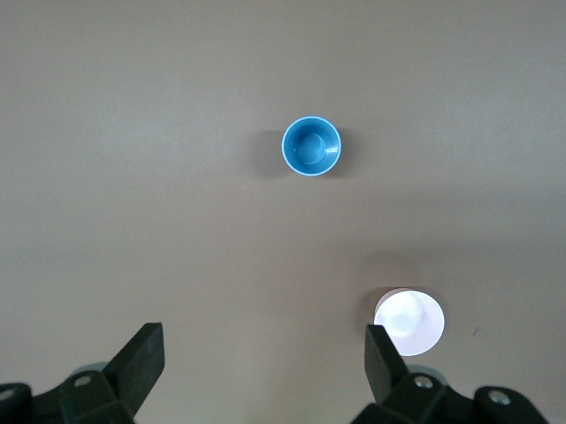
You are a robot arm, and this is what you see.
distance camera the point at (225, 251) From where the picture was taken, the point at (225, 251) is about 24.3 in away.
Which one is more distant from the lens: the point at (217, 267) or the point at (100, 392)? As for the point at (217, 267) and the point at (100, 392), the farther away is the point at (217, 267).
What's the distance from my viewpoint to the point at (327, 214)? Relative to the camera, the point at (327, 214) sits at a depth of 23.6 in.
distance the point at (87, 144) and the point at (132, 253) Measured point to point, the point at (87, 144) and the point at (132, 253) are 8.2 in apart.
